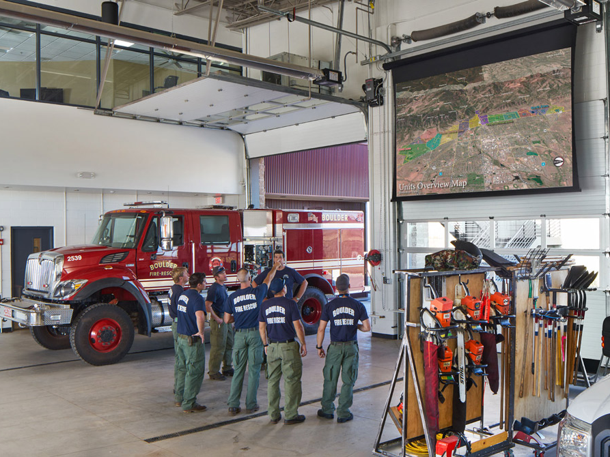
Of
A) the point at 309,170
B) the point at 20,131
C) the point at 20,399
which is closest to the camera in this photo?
the point at 20,399

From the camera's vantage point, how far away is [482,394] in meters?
5.92

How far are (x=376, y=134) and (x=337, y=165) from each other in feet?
33.6

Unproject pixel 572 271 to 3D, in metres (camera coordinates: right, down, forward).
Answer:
(2.89, 0.46, 6.49)

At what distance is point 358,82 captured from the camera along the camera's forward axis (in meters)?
12.7

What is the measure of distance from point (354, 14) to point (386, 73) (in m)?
1.88

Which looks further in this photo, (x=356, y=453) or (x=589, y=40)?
(x=589, y=40)

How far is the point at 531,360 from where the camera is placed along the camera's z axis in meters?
5.88

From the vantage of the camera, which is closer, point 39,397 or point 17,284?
point 39,397

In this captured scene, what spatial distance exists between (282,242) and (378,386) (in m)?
4.84

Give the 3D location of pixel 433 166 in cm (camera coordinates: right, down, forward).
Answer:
(232, -113, 1089)

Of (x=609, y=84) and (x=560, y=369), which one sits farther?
(x=609, y=84)

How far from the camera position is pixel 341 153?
2254 centimetres

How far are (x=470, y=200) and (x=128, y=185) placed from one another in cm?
781

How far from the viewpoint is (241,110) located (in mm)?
13398

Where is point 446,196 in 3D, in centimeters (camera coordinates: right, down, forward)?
(252, -58, 1074)

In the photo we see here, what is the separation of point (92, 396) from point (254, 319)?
2653 millimetres

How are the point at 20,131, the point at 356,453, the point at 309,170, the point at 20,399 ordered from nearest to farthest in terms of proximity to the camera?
1. the point at 356,453
2. the point at 20,399
3. the point at 20,131
4. the point at 309,170

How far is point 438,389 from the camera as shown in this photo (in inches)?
209

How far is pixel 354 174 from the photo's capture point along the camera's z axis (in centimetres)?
2301

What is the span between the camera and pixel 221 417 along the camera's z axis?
704 cm

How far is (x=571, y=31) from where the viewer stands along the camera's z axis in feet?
29.6

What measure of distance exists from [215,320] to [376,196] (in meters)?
4.81
